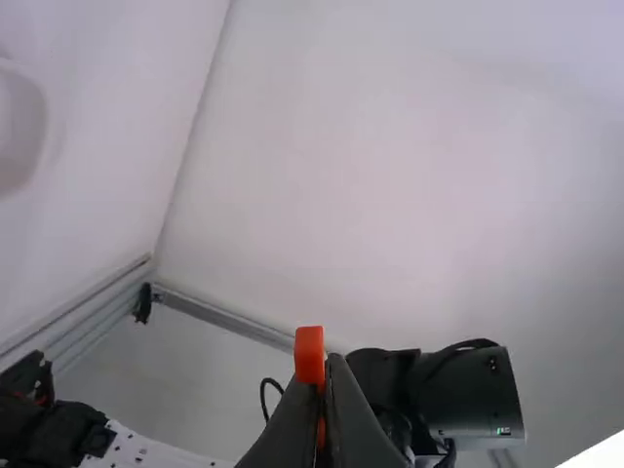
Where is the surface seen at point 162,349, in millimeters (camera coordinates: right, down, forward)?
(-434, 307, 1038)

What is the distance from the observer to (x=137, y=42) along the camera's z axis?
0.568 m

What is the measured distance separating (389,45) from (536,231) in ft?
1.835

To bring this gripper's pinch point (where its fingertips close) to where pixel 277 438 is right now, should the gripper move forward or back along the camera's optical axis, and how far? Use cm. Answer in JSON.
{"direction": "back", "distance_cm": 3.7}

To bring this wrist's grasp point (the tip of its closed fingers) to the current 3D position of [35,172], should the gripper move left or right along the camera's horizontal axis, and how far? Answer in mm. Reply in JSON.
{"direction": "left", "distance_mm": 314}

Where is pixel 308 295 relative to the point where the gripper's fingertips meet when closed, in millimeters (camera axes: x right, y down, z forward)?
(-31, 116, 894)

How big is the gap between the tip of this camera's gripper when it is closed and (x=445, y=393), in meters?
0.179

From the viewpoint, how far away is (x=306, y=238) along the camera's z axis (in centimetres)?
94.9

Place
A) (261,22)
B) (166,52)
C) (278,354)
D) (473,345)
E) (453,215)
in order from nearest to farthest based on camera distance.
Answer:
(473,345) < (166,52) < (261,22) < (453,215) < (278,354)

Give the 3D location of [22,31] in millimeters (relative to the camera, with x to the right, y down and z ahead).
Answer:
(-300, -207, 381)

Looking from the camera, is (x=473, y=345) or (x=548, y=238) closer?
(x=473, y=345)

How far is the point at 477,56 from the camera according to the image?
82.5 centimetres

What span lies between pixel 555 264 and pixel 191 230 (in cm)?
91.1

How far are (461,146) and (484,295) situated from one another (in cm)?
37.9

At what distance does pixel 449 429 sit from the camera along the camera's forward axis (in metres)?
0.240

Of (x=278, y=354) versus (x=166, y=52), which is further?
(x=278, y=354)

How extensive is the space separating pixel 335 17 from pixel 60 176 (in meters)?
0.635

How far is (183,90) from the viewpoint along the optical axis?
77.8 centimetres

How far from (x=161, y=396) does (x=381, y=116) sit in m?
0.964

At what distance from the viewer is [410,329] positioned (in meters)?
0.995

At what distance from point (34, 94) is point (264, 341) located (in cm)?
75.1

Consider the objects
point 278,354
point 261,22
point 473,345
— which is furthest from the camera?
point 278,354

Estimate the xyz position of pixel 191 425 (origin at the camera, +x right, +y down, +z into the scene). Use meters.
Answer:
(-0.372, 0.542, 1.089)

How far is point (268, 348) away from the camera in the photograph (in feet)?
3.310

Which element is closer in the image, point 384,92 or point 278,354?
point 384,92

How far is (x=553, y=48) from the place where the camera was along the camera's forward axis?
813 mm

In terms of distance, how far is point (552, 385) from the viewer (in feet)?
3.314
